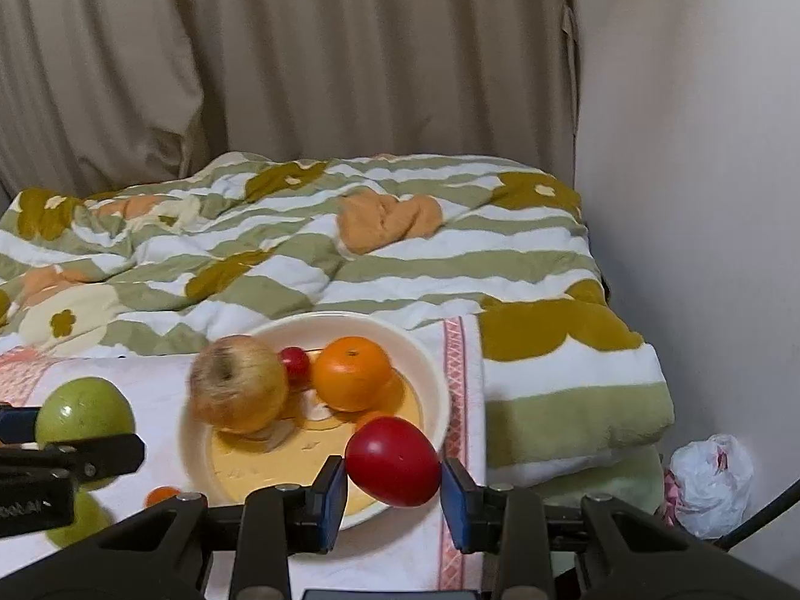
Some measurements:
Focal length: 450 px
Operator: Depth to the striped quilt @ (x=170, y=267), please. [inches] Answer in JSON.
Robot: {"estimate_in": 33.9}
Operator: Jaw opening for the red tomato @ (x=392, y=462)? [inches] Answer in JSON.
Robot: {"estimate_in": 1.2}
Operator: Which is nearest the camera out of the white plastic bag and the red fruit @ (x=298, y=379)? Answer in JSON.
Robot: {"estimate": "red fruit"}
